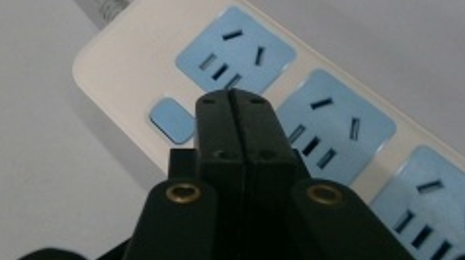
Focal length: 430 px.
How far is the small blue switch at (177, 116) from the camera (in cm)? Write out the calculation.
Physical size ≈ 1.1 cm
Endpoints: (163, 131), (185, 109)
Size in the image = √((185 − 163)² + (131 − 109)²) = 31 px
Distance from the camera = focal length × physical size ÷ size in the image = 430 × 1.1 ÷ 31 = 15.3 cm
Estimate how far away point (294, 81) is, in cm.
15.1
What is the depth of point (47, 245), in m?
0.174
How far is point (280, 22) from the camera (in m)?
0.192
